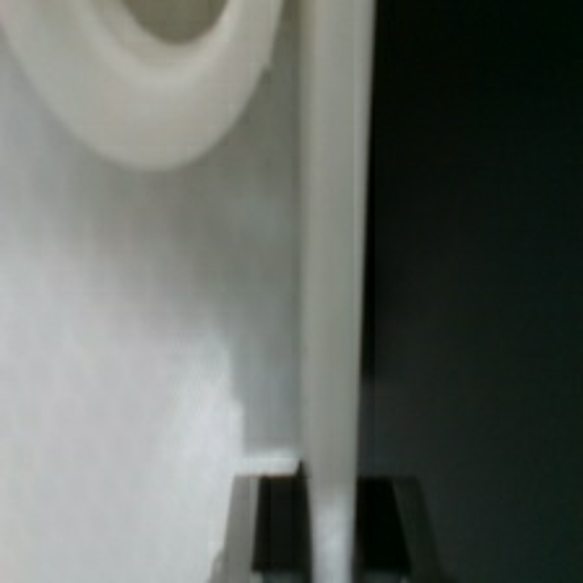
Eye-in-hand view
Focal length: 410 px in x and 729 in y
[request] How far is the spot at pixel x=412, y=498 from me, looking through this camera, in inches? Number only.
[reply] 4.0
